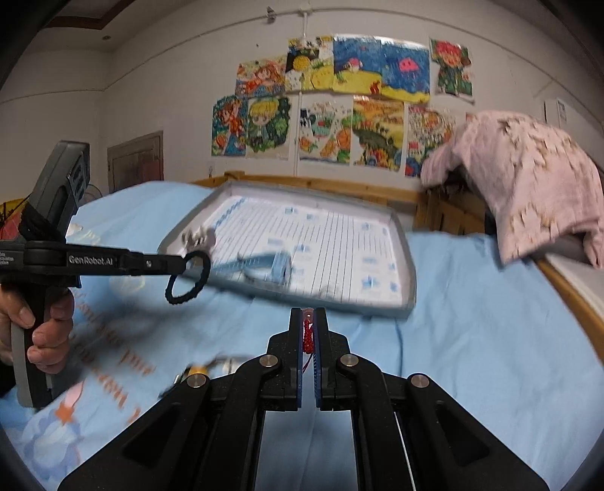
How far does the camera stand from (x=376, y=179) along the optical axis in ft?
3.52

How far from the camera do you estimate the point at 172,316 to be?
0.745ft

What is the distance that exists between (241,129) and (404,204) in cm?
96.8

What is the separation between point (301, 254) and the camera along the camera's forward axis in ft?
1.12

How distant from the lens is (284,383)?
0.233ft

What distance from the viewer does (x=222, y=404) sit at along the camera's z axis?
0.198ft

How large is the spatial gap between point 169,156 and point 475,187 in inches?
67.18

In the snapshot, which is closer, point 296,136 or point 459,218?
point 459,218

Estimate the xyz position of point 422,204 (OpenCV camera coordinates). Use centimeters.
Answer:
(56.9, -24.1, 99.8)

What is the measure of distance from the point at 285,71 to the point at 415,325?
129.0 cm

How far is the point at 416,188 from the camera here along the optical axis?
3.373 ft

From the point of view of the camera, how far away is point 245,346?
208 millimetres

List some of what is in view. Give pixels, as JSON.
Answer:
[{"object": "red beaded bracelet", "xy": [308, 332]}]

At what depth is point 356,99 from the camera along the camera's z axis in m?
0.93

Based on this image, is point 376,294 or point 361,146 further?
point 361,146

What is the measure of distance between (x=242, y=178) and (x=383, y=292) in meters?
1.10

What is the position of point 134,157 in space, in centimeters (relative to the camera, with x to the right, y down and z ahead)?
(-139.5, -79.9, 140.5)

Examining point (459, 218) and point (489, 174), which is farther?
point (459, 218)
